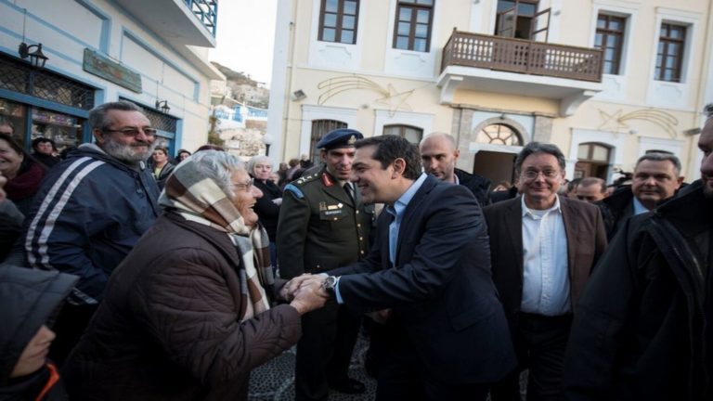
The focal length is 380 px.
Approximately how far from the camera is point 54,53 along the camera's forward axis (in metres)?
6.48

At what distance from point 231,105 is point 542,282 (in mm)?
38337

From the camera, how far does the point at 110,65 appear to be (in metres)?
7.92

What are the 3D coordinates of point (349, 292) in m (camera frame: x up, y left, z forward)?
(-0.45, 0.03, 1.85)

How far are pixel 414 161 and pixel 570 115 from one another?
12.2 metres

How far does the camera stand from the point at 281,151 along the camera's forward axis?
1180cm

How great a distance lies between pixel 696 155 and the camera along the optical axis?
486 inches

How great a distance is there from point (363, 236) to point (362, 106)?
9.31m

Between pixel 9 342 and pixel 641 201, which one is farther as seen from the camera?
pixel 641 201

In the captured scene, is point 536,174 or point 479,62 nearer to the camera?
point 536,174

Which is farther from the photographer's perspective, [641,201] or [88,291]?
[641,201]

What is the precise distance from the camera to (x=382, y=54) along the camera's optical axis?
460 inches

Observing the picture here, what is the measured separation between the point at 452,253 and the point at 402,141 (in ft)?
2.17

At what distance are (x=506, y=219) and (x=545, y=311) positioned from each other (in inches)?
22.9

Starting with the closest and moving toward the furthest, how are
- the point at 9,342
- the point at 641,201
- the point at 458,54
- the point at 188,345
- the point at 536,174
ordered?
1. the point at 9,342
2. the point at 188,345
3. the point at 536,174
4. the point at 641,201
5. the point at 458,54

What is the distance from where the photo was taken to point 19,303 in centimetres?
98

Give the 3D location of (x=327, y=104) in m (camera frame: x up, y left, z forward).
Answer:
(2.93, 0.89, 11.70)

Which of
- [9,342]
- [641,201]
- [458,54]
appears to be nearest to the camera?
[9,342]

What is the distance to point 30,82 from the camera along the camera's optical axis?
6.21 m

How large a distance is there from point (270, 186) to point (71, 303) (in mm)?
3030

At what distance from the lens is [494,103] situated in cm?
1202

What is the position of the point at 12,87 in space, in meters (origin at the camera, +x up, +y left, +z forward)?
(1.74, 5.32, 5.93)

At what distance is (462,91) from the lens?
11.9m
